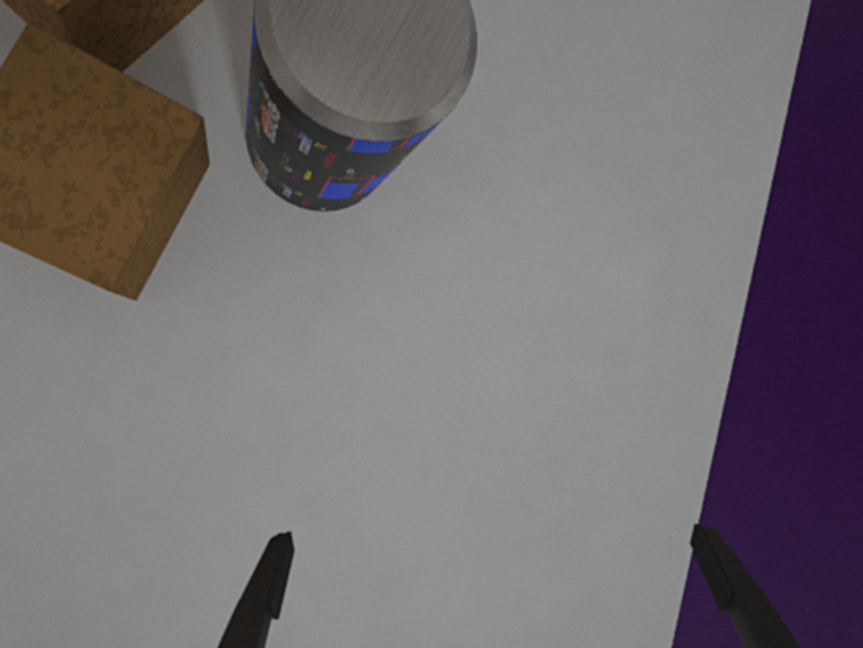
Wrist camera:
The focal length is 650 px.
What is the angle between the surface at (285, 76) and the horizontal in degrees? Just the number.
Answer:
44
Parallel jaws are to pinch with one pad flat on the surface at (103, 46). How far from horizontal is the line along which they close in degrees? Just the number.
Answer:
0
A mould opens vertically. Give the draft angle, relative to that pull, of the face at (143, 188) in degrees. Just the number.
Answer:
90
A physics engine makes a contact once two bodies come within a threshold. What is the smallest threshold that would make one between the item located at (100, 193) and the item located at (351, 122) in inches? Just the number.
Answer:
0.7
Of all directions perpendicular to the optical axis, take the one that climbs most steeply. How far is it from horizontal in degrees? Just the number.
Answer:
17
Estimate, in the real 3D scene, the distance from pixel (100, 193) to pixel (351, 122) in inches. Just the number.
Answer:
3.6
